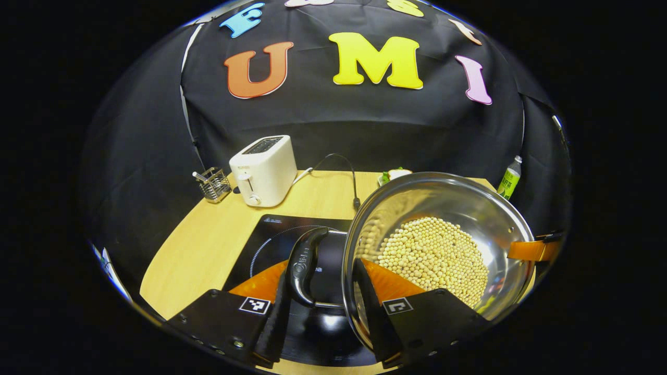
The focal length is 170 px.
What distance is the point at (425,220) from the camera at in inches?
I'd say 8.1 in.

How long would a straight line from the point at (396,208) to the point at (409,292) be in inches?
Around 5.3 in, point to point.

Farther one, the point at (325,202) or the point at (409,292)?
Probably the point at (325,202).

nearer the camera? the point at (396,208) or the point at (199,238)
The point at (396,208), by the look of it.

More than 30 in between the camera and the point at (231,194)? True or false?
False

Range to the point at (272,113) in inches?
The depth is 20.4 in.

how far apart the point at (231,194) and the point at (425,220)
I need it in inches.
Looks like 20.4 in.

